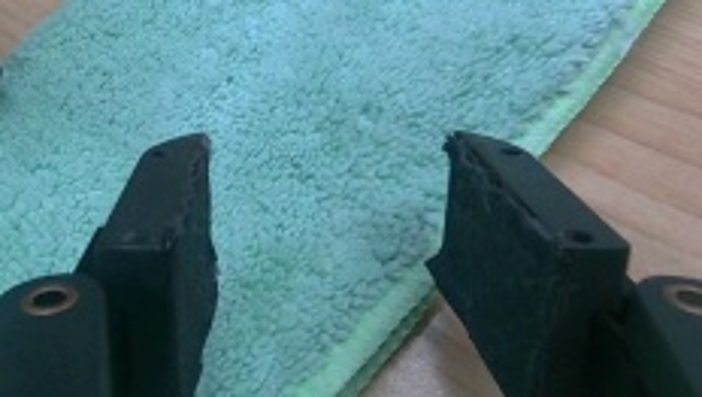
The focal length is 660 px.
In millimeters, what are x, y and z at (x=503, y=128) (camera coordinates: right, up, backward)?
(28, 13, -125)

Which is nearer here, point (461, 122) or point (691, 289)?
point (691, 289)

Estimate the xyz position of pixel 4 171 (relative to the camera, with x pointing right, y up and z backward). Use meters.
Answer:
(-0.083, 0.006, -0.149)

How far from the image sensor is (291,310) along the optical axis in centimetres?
10.5

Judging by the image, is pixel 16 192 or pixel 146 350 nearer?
pixel 146 350

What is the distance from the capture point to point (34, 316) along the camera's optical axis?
6.3 centimetres

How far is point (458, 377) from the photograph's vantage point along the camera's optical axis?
11.8 centimetres

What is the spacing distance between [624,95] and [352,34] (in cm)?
6.0

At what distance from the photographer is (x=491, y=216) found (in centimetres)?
8.7

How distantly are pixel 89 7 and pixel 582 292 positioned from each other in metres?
0.157

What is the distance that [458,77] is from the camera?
13.8 cm

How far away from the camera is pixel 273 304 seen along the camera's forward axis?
4.18 inches

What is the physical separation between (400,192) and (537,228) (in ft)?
0.147

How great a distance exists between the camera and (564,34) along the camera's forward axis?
139 mm

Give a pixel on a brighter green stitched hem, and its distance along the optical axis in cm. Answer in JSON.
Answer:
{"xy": [603, 71], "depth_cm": 13.4}

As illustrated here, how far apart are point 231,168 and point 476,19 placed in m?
0.065

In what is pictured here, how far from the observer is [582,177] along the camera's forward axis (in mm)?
134

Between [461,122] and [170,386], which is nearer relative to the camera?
[170,386]
